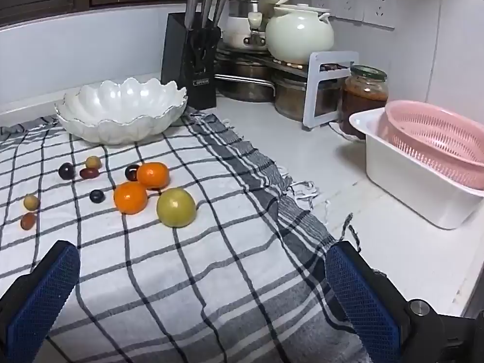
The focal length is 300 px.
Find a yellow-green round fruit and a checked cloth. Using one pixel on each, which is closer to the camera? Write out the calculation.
Yellow-green round fruit: pixel (175, 203), depth ≈ 35.3 cm
Checked cloth: pixel (210, 320), depth ≈ 25.4 cm
Compare the depths: 25.4 < 35.3
Closer to the camera: checked cloth
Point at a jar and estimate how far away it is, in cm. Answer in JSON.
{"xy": [364, 91], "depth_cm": 54.1}
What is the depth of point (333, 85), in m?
0.600
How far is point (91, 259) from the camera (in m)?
0.313
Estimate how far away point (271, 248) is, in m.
0.330
